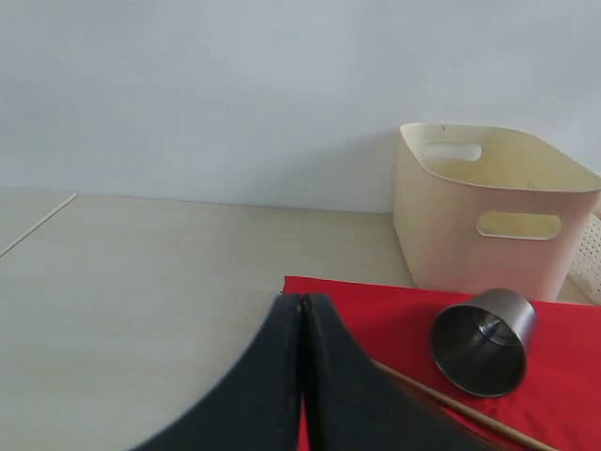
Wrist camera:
> Is the surface at (415, 412) more in the foreground than the surface at (287, 319)?
yep
> Is the surface at (275, 359) more in the foreground than the surface at (215, 131)?
yep
> Is the surface at (516, 396) more in the foreground than the surface at (352, 77)?
yep
> In this picture, how far from the camera is the surface at (346, 338), in millimetres?
About 91 millimeters from the camera.
> Please compute the straight-line distance between the surface at (352, 77) and the surface at (346, 338). Give it in millimetres.
Just about 554 millimeters.
